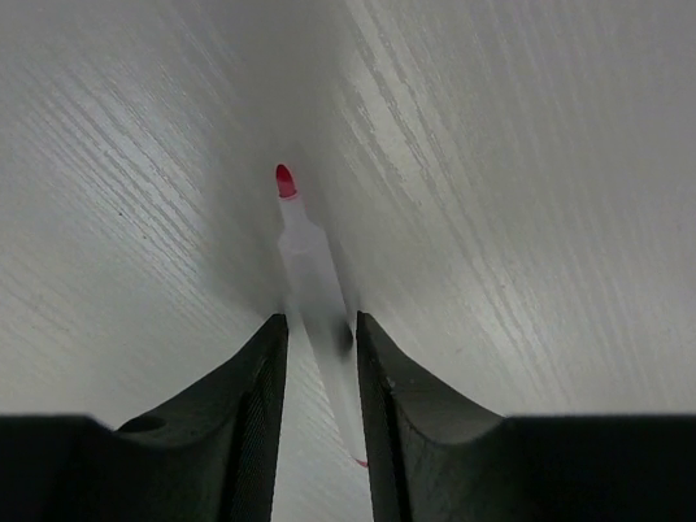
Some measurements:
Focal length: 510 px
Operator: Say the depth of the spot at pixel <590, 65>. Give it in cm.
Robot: 12
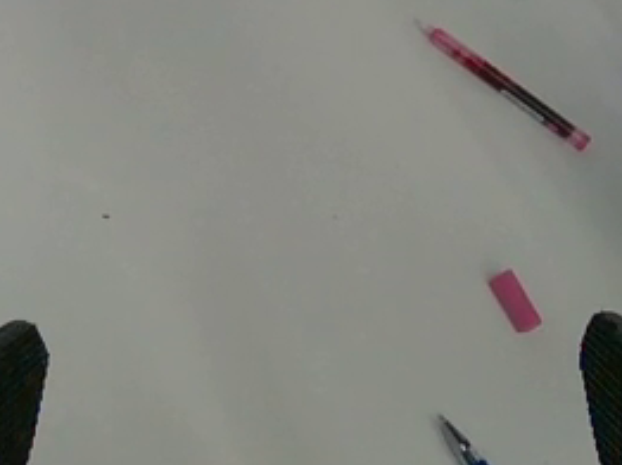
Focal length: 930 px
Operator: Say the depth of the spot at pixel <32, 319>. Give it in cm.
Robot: 38
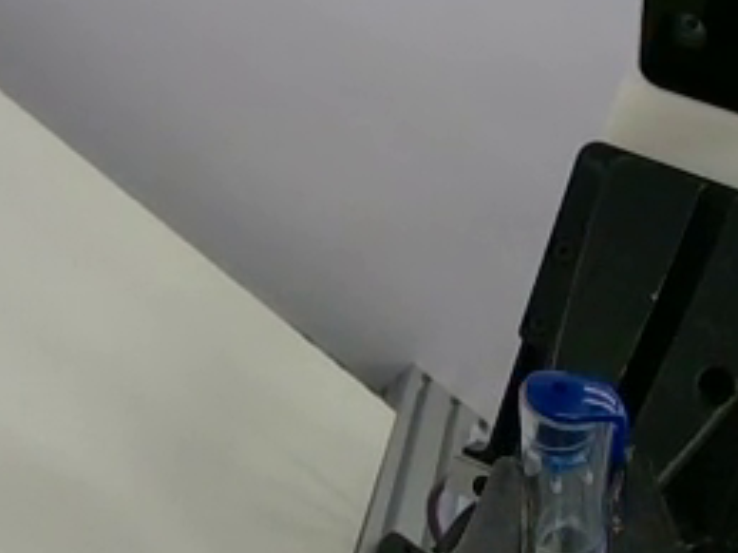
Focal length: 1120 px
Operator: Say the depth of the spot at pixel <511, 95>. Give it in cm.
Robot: 77
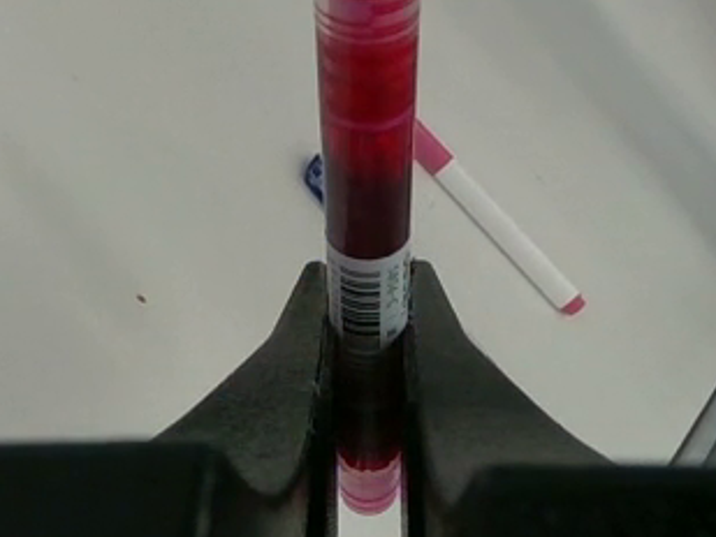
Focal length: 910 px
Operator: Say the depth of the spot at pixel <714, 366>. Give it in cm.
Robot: 47
